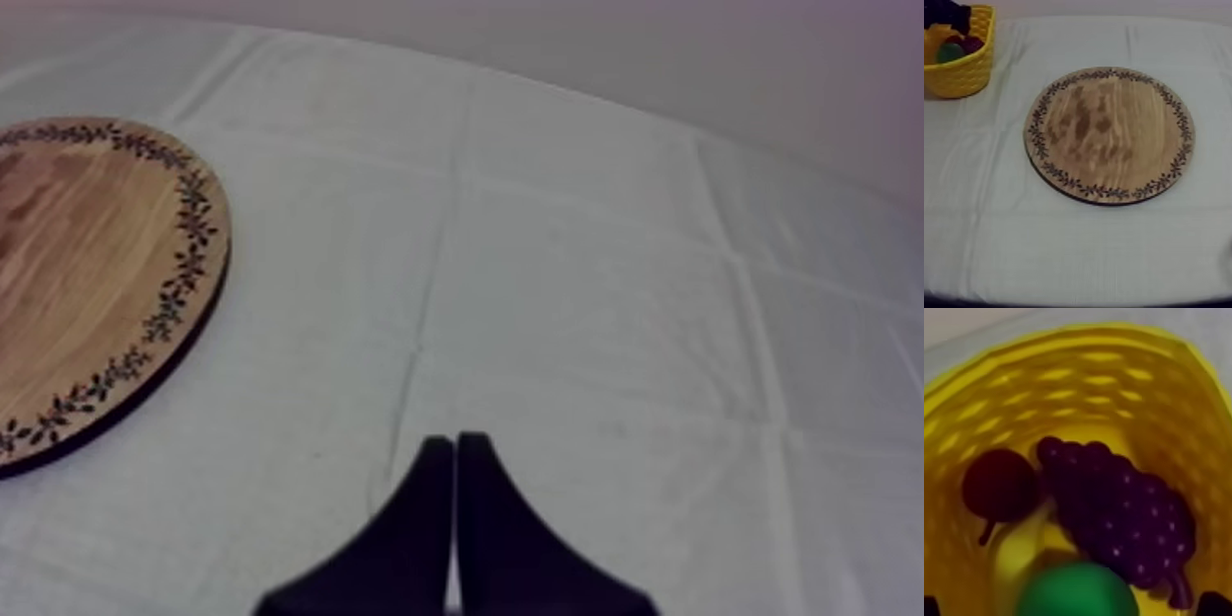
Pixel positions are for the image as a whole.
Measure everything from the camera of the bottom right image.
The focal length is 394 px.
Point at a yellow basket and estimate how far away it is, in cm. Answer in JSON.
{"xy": [1226, 440], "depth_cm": 19.2}
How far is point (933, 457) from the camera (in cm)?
23.4
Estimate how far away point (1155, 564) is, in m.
0.232
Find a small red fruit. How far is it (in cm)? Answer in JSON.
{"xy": [998, 485], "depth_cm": 25.5}
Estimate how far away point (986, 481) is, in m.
0.255
